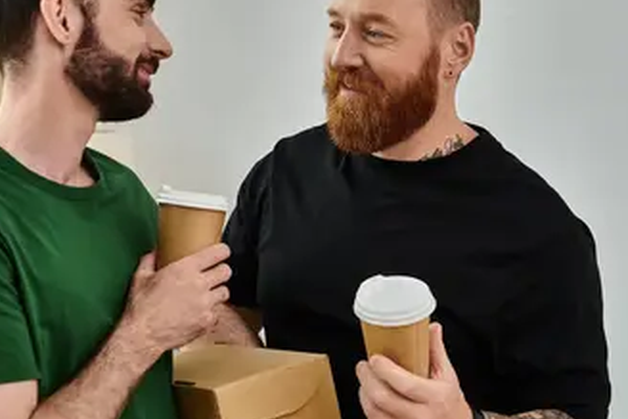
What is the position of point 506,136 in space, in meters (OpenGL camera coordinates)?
(0.41, 0.16, -2.60)

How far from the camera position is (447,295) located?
1591mm

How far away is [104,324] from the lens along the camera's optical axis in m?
1.36

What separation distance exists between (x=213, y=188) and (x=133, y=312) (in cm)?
152

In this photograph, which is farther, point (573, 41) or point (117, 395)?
point (573, 41)

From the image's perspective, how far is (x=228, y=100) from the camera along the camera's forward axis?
2.82 metres

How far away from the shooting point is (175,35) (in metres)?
2.85

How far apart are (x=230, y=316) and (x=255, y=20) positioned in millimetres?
1196

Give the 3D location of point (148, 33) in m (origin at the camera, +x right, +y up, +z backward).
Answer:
(-0.21, 0.22, -1.49)

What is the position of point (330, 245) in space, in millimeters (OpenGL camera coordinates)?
(22, -50, -1652)

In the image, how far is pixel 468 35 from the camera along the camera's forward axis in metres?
1.71

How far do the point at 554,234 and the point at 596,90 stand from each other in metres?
1.00

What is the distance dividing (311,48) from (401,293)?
1.53 metres

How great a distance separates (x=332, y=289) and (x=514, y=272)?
0.24 m

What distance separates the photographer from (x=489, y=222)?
5.30 ft

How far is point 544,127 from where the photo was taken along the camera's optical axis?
8.43 feet

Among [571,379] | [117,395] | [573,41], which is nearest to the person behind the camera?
[117,395]

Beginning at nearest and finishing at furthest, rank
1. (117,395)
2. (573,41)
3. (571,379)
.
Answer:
(117,395)
(571,379)
(573,41)

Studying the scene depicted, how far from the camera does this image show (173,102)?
2.86 m

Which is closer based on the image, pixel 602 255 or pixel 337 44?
pixel 337 44

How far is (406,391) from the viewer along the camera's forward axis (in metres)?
1.36

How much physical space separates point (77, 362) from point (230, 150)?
5.04 feet

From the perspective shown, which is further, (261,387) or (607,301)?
(607,301)
